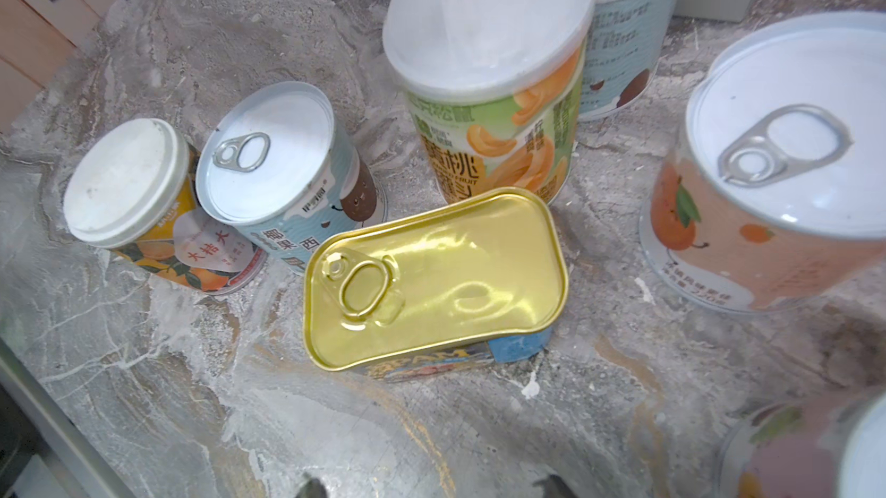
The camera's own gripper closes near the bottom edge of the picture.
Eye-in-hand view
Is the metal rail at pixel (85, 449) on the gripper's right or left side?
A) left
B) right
A
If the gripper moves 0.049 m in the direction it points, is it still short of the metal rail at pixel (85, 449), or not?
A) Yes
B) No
A
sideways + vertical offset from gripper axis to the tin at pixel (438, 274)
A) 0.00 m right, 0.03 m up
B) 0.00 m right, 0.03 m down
A
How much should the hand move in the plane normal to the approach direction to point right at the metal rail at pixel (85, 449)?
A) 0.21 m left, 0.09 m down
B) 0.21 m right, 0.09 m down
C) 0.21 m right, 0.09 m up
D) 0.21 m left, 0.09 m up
A
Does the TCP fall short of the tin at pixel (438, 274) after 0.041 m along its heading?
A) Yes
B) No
A
